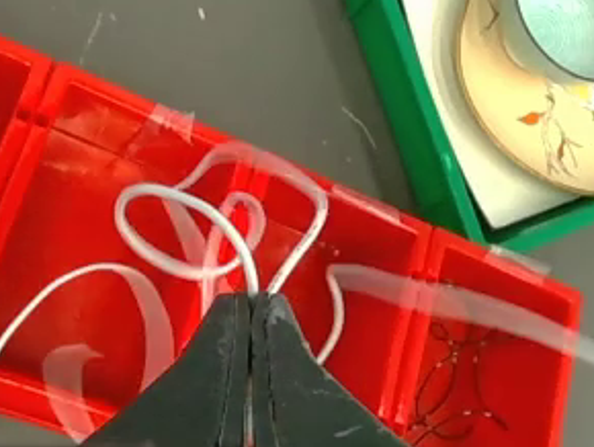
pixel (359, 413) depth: 91 mm
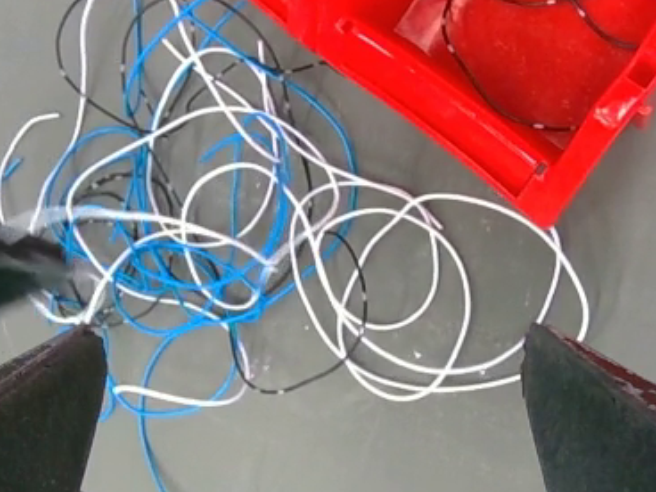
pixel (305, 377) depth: 333 mm
